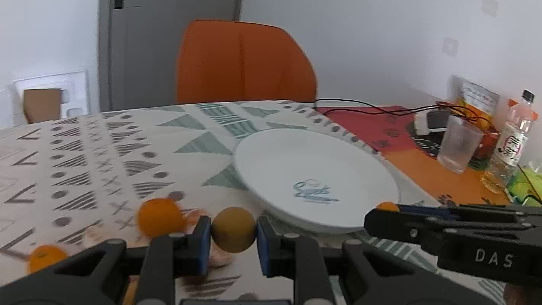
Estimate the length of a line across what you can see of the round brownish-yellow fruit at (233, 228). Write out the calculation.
Physical size ~ 2.4 cm
Opposite edges: (233, 206), (233, 253)
Apparent size = 253 - 206 = 47 px
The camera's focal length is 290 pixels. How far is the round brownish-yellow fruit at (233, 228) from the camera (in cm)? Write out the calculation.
Distance from the camera = focal length * physical size / apparent size = 290 * 2.4 / 47 = 14.8 cm
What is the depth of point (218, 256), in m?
0.226
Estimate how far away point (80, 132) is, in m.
0.397
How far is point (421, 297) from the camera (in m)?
0.054
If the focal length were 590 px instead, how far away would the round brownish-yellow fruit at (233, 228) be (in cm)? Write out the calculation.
Distance from the camera = focal length * physical size / apparent size = 590 * 2.4 / 47 = 30.1 cm
